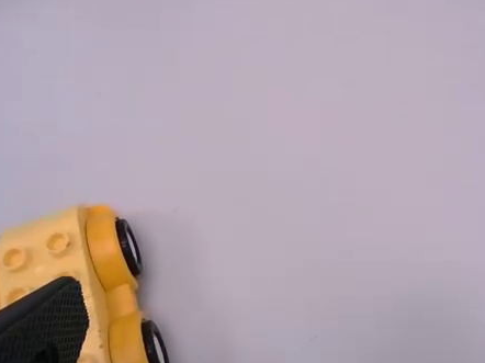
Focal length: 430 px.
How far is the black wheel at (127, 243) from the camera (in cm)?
18.6
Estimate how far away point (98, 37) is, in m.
0.281
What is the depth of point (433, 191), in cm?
23.1
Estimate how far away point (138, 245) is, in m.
0.208
